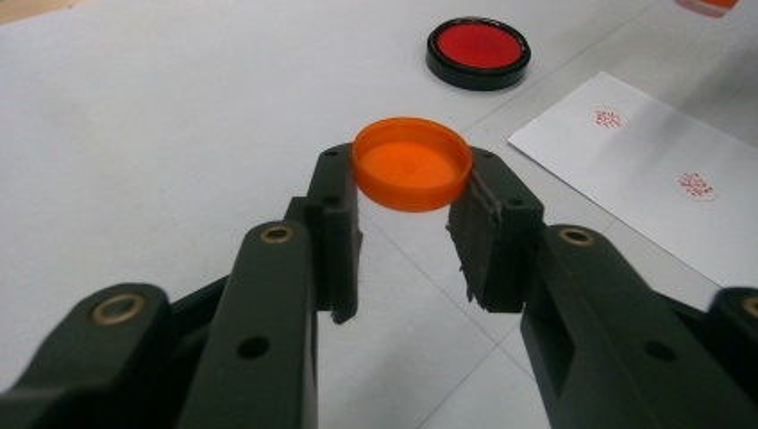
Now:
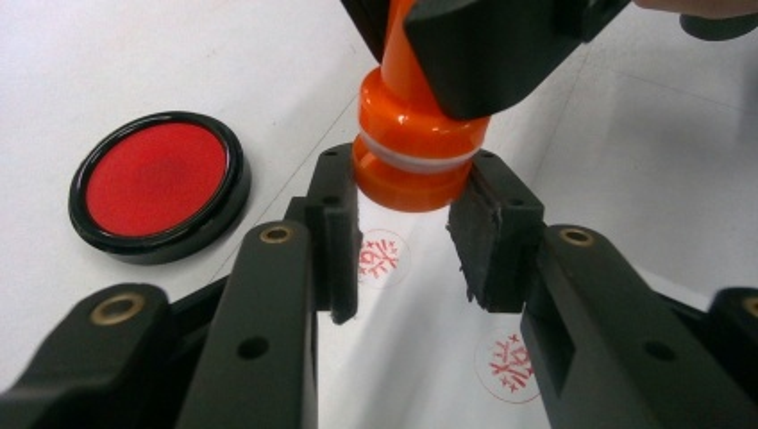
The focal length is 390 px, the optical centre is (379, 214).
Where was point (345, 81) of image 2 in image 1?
[585, 35]
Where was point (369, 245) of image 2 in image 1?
[601, 114]
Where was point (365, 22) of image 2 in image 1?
moved
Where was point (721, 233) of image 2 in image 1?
out of view
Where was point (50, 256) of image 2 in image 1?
[406, 72]
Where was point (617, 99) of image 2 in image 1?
out of view
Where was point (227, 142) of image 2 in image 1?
[521, 39]
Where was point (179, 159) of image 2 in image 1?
[491, 41]
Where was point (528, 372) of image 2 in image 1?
[704, 191]
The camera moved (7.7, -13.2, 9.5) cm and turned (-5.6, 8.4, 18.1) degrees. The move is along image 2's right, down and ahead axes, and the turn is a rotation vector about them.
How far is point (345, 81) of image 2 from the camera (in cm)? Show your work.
Match in image 1: (585, 35)
Lens distortion: small
Without the rotation = (585, 35) rotated by (5.6, -8.4, -18.1) degrees = (457, -49)
Shift in y = -49 - 81 = -130 px
Pixels from centre = -49 - 214 = -263 px
Depth = (focal length × move down - pixels from centre × move ahead) / shift = (390 × (-13.2) - (-263) × 9.5) / (-130) = (-5148 - (-2498.5)) / (-130) = -2649.5 / (-130) = 20.4 cm
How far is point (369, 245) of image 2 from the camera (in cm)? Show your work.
Match in image 1: (601, 114)
Lens distortion: small
Without the rotation = (601, 114) rotated by (5.6, -8.4, -18.1) degrees = (493, 26)
Shift in y = 26 - 245 = -219 px
Pixels from centre = 26 - 214 = -188 px
Depth = (focal length × move down - pixels from centre × move ahead) / shift = (390 × (-13.2) - (-188) × 9.5) / (-219) = (-5148 - (-1786)) / (-219) = -3362 / (-219) = 15.4 cm
